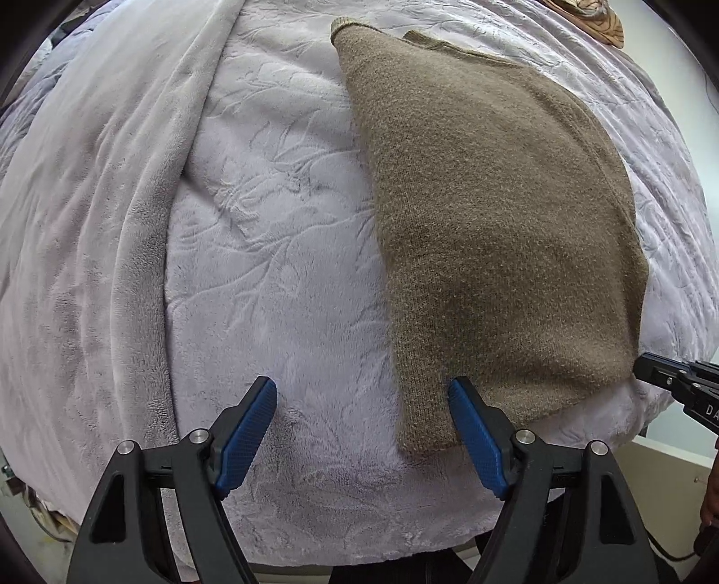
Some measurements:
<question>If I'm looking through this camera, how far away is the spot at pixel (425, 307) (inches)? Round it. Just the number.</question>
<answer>5</answer>
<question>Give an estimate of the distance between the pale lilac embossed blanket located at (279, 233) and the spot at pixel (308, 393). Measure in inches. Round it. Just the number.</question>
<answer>3</answer>
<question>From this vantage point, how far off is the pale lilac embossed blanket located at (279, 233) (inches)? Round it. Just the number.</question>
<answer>6</answer>
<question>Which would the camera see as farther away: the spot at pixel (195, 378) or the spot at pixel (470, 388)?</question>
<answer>spot at pixel (195, 378)</answer>
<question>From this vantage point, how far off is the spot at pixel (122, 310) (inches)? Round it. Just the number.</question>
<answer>5</answer>
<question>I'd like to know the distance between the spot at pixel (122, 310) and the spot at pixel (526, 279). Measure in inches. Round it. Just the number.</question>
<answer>9</answer>
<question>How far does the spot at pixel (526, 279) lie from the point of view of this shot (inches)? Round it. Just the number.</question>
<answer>5</answer>
